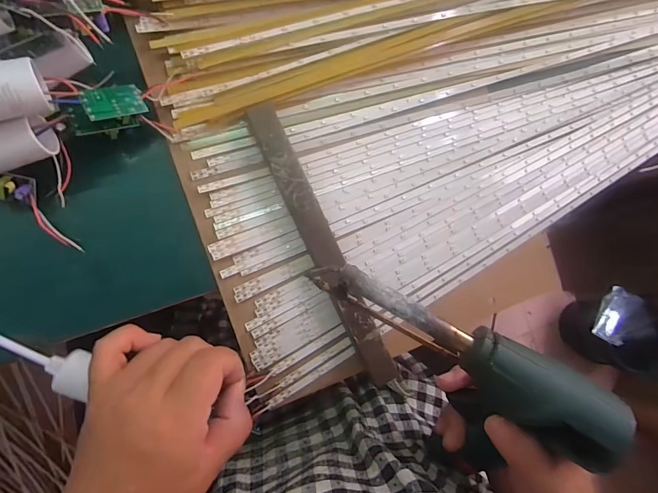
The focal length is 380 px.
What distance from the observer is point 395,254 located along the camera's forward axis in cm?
29.4

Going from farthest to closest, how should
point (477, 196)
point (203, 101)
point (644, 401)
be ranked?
point (644, 401) > point (477, 196) > point (203, 101)

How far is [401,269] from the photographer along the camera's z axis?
29.4cm

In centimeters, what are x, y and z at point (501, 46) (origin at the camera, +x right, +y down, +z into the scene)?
(14.7, -17.0, 32.1)

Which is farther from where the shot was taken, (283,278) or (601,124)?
(601,124)

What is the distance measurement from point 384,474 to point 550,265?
1152mm

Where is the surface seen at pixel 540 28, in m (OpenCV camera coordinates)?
(0.184, -0.190, 0.328)

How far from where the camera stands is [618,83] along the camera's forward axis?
342 millimetres

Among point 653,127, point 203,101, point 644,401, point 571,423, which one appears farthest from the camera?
point 644,401

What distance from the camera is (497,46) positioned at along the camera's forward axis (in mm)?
320

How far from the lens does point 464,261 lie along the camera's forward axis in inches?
11.96

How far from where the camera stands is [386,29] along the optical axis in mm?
291

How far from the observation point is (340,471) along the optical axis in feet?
0.790

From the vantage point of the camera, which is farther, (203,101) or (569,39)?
(569,39)

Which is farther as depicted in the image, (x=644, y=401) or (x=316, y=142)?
(x=644, y=401)

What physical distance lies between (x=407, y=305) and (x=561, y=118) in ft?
0.799

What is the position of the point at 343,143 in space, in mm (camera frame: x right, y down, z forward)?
(11, -80, 293)

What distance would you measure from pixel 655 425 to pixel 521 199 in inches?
47.33

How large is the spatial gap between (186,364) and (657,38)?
483mm

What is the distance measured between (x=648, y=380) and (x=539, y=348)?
26.9 cm

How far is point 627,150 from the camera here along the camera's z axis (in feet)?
1.118

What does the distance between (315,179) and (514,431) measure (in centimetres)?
20.7

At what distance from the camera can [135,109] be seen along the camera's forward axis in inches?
9.70
